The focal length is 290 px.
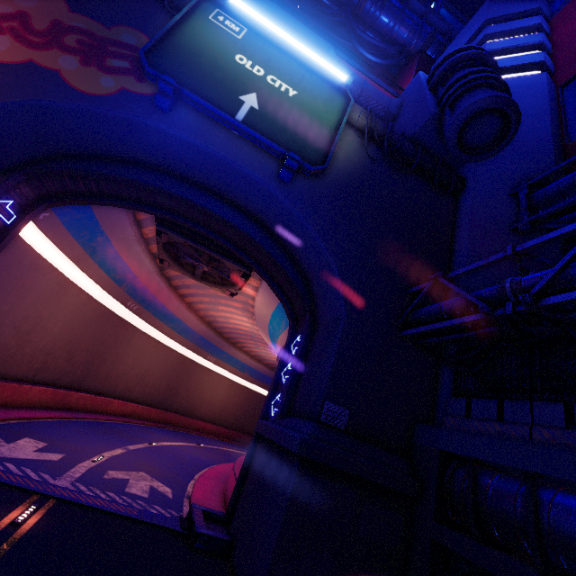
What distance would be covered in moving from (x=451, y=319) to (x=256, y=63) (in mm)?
12655

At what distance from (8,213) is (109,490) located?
11.5m

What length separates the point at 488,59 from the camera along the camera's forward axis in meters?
14.2

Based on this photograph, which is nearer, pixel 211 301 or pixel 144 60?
pixel 144 60

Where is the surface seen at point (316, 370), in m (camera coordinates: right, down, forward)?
(1.06, 3.08, 10.77)

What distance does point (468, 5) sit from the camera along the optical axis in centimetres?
4656

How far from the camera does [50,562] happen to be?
6340 millimetres

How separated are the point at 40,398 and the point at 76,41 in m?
19.7

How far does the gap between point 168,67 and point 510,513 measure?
1690 centimetres

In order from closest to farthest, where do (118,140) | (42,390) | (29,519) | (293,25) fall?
(29,519) → (118,140) → (293,25) → (42,390)

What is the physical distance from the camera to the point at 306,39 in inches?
679

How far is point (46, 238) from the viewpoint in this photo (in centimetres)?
1520

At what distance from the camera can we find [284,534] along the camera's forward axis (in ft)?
24.6

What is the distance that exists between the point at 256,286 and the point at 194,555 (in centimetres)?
1339

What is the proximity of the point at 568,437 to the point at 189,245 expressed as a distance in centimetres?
1669

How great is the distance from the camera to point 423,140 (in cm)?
1469

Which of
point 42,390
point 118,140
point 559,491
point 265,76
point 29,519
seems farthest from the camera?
point 42,390

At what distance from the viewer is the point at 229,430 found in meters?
41.9

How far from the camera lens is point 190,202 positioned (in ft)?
41.8

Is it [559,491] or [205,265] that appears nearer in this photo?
[559,491]

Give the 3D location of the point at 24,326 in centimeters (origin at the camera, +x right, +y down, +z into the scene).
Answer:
(-1464, 213, 1602)

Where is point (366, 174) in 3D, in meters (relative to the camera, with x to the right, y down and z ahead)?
(3.67, -5.31, 13.44)

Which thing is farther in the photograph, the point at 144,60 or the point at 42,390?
the point at 42,390
